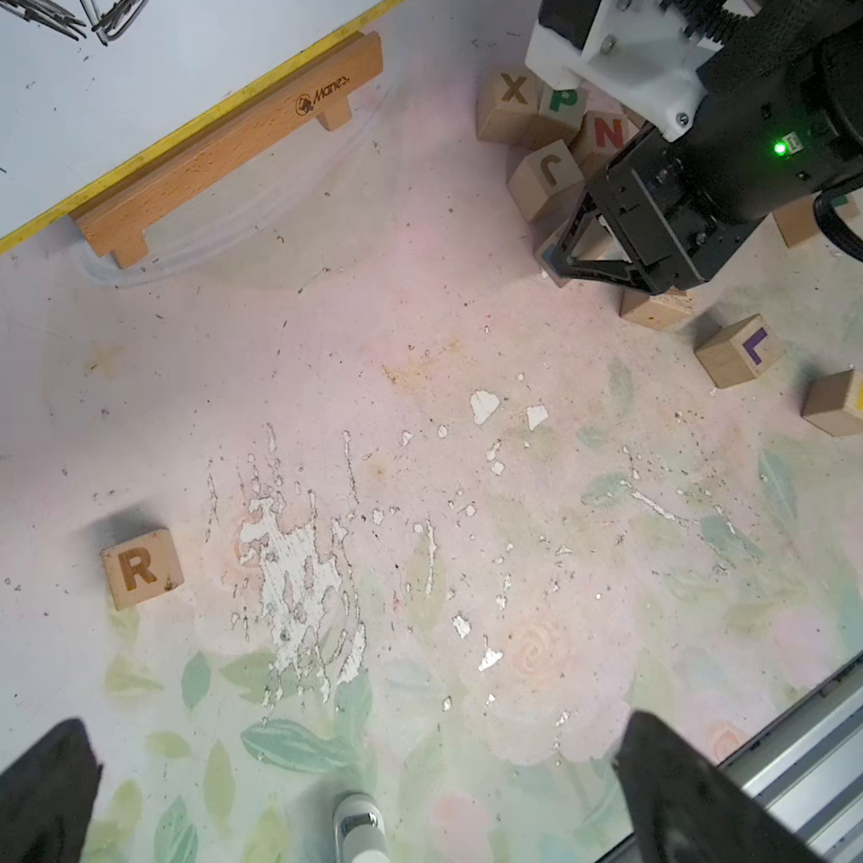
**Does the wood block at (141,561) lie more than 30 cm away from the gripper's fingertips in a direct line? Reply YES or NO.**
NO

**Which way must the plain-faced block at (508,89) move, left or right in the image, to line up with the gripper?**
left

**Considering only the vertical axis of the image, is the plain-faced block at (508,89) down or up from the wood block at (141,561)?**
up

